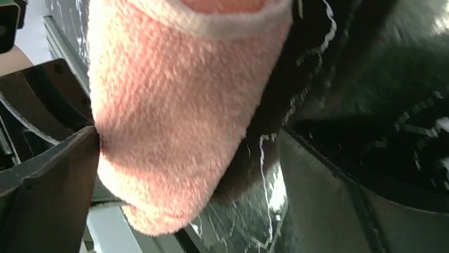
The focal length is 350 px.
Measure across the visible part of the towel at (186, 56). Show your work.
Actual size ≈ 6.5 cm
Endpoints: (89, 50), (275, 63)
Size in the image = √((275 − 89)² + (63 − 50)²) = 186 px
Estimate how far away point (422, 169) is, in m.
0.102
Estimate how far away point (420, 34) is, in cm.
9.4
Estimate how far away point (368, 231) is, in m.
0.073
